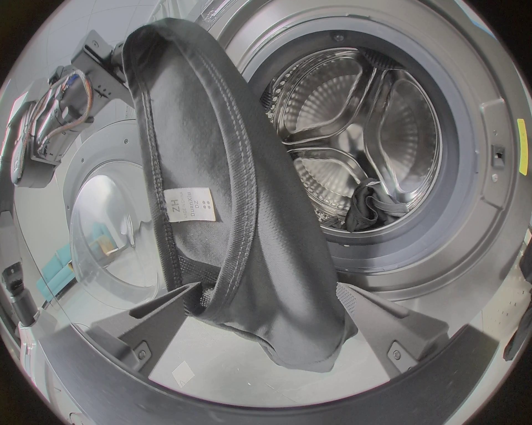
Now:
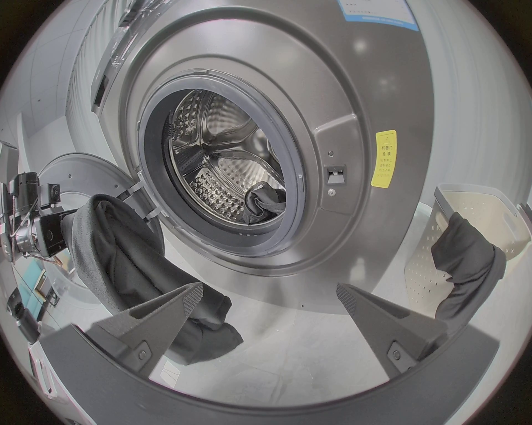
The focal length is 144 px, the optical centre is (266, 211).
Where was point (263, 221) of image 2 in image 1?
[372, 228]
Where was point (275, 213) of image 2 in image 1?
[394, 217]
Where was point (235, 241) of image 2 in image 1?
[338, 251]
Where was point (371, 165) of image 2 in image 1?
moved
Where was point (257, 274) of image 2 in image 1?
hidden
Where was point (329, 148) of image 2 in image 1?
moved
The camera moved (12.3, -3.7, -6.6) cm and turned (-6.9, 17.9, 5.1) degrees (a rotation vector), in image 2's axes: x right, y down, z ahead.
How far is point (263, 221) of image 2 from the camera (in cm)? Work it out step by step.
Match in image 1: (372, 228)
Lens distortion: too large to triangulate
Estimated depth ≈ 33.8 cm
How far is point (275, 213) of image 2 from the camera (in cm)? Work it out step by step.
Match in image 1: (394, 217)
Lens distortion: too large to triangulate
Estimated depth ≈ 32.5 cm
